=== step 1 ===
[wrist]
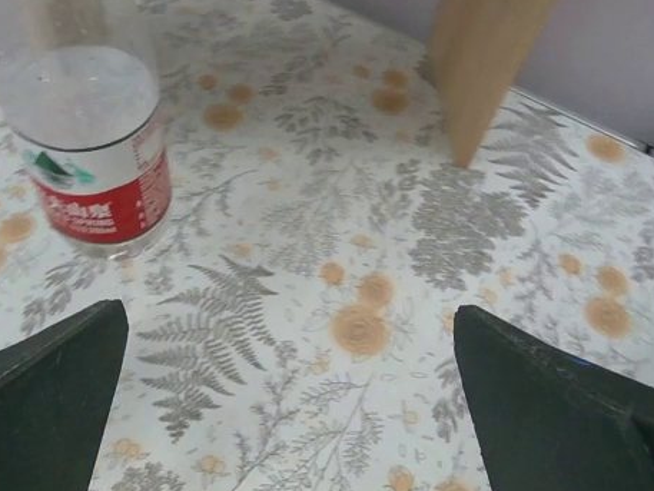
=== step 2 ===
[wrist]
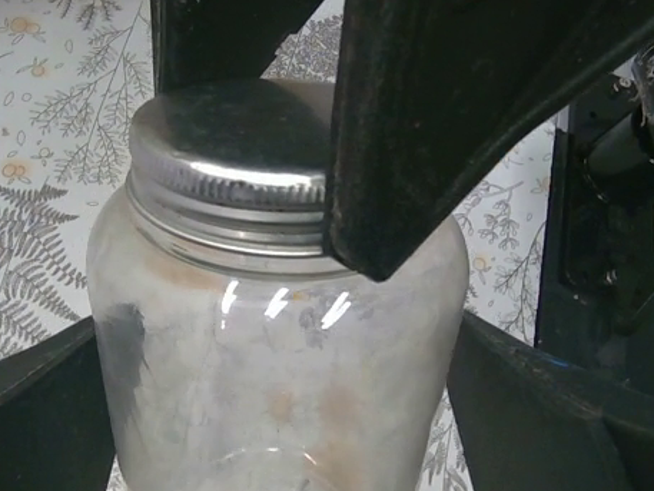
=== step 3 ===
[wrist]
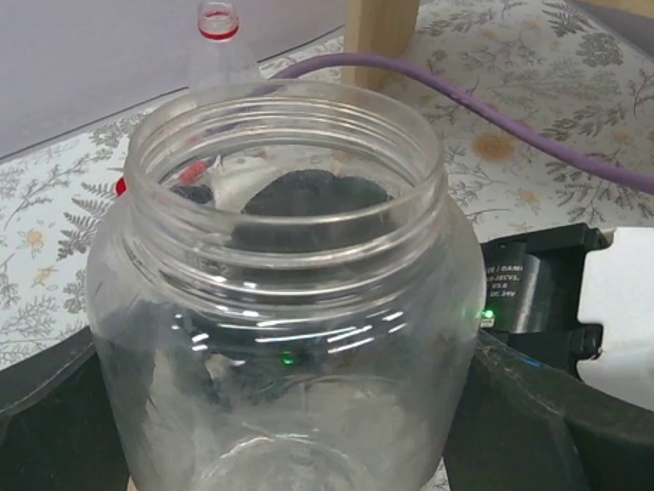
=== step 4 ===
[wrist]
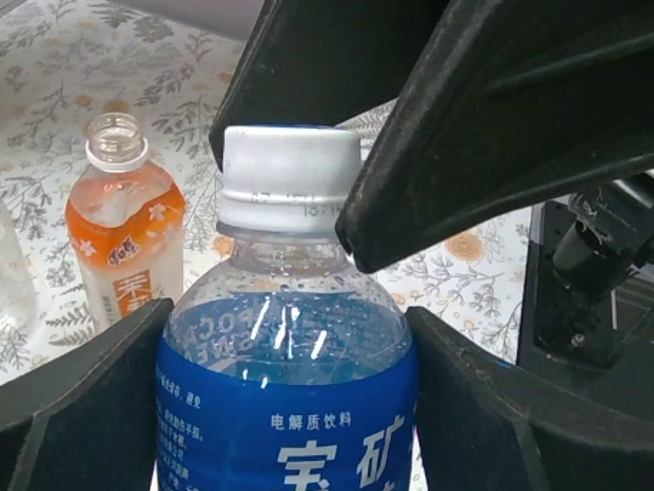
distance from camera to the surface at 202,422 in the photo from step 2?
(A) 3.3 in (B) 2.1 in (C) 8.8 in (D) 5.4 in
A
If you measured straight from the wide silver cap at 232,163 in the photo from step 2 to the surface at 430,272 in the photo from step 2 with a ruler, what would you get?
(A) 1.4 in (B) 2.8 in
A
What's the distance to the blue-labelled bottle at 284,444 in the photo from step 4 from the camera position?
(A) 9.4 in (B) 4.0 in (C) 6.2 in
B
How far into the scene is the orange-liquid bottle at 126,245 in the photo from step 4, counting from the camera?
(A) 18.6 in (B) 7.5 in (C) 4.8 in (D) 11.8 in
D
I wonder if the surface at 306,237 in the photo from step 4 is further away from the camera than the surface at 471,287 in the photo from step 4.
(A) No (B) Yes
A
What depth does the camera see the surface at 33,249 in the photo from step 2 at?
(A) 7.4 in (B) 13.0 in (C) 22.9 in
B
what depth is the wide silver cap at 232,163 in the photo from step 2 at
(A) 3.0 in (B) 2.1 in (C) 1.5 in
A
